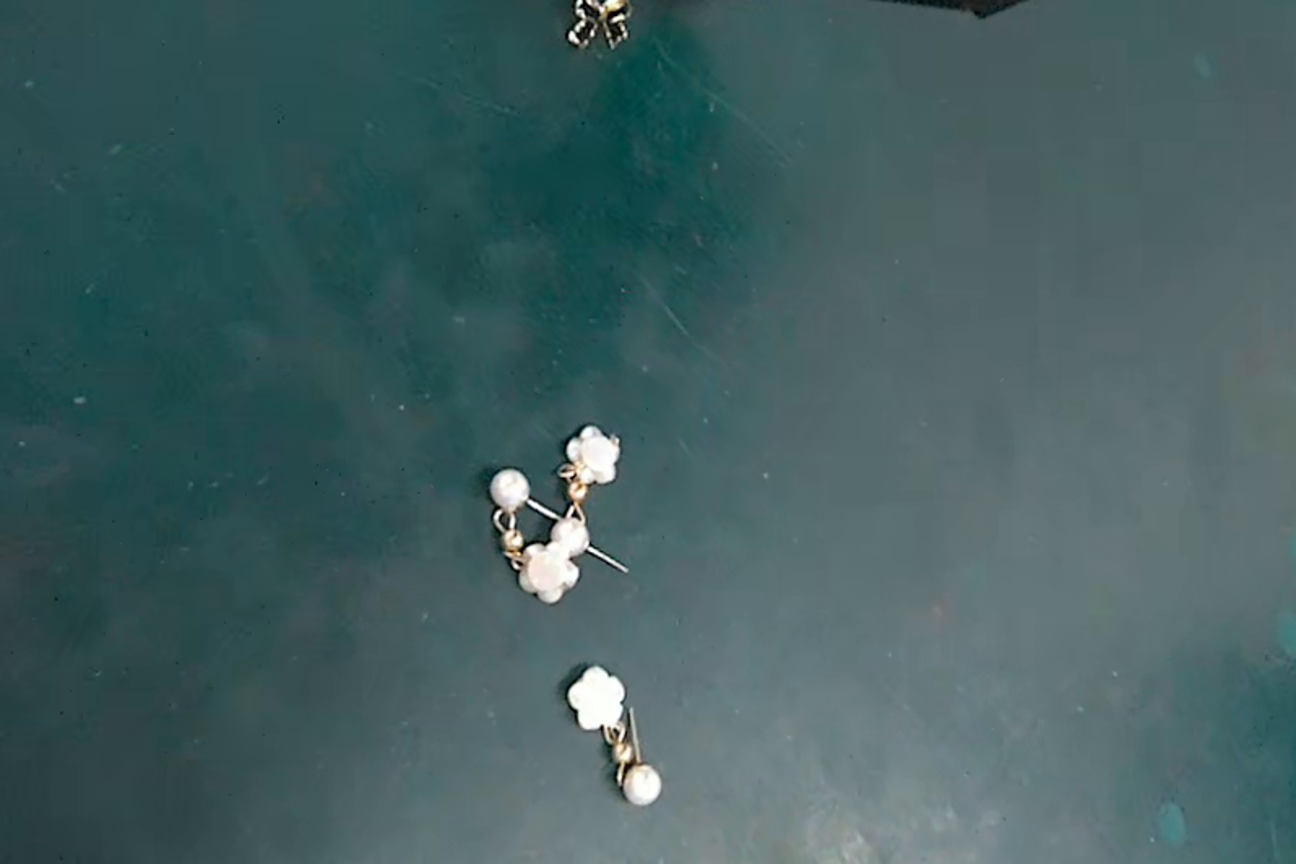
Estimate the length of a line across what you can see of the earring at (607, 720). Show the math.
Actual span: about 2.9 cm
Endpoints: (584, 670), (646, 804)
Span in the image = sqrt((646 - 584)^2 + (804 - 670)^2) = 148 px
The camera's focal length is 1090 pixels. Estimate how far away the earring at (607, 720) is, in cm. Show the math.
Depth = focal length * actual span / span in the image = 1090 * 2.9 / 148 = 21.4 cm
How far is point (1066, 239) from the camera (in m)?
0.338
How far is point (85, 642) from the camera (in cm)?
18.7
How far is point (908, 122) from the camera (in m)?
0.312
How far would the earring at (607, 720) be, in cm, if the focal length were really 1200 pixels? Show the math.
Depth = focal length * actual span / span in the image = 1200 * 2.9 / 148 = 23.5 cm
